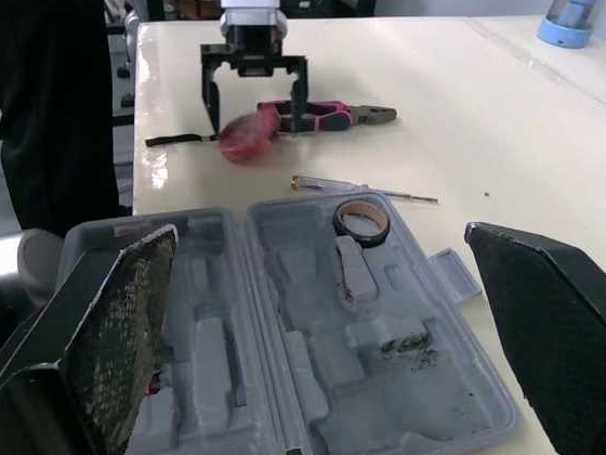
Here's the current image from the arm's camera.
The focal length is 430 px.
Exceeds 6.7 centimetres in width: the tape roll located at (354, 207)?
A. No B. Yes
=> A. No
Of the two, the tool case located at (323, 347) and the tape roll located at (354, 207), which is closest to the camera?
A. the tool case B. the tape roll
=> A. the tool case
